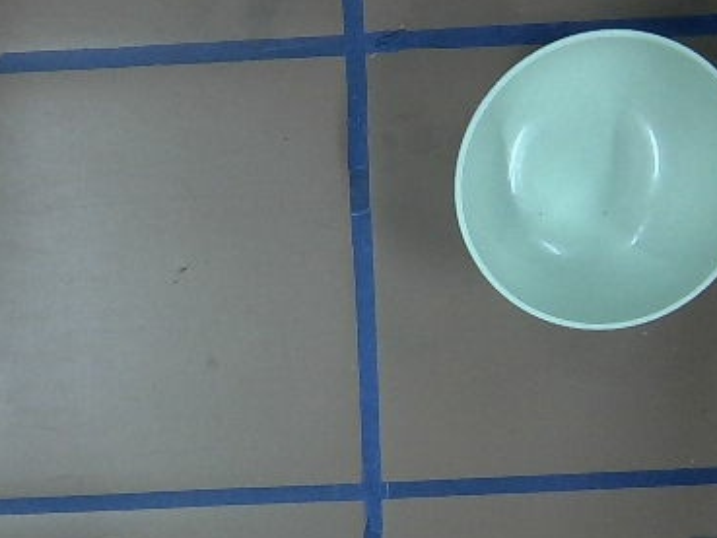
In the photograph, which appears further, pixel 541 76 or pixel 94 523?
pixel 94 523

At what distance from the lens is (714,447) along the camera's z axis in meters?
0.49

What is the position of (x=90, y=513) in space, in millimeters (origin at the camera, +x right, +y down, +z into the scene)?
(-147, 134, 498)

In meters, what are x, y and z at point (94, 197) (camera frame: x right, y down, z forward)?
(-0.134, -0.037, 0.456)

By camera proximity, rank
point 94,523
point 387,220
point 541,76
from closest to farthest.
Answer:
point 541,76
point 387,220
point 94,523

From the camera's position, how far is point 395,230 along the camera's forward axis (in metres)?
0.46

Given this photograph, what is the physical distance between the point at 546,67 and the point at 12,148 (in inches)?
10.46

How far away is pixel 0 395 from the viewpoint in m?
0.48

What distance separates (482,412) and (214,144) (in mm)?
200

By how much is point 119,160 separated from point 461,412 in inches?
8.74

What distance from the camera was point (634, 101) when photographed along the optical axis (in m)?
0.44

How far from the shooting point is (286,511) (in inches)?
19.67

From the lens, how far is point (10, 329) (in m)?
0.47

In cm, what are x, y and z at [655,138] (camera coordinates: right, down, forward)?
(14.5, -6.4, 44.2)

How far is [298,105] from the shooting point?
44.7 centimetres

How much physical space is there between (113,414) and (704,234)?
0.31 metres

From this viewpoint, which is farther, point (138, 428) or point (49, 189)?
point (138, 428)

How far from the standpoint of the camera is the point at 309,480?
49.5cm

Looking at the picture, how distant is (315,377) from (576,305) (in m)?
0.14

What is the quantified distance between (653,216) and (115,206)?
0.27m

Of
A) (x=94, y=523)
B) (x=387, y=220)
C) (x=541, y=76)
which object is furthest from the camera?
(x=94, y=523)

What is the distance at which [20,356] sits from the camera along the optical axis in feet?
1.56

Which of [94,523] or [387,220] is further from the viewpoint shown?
[94,523]
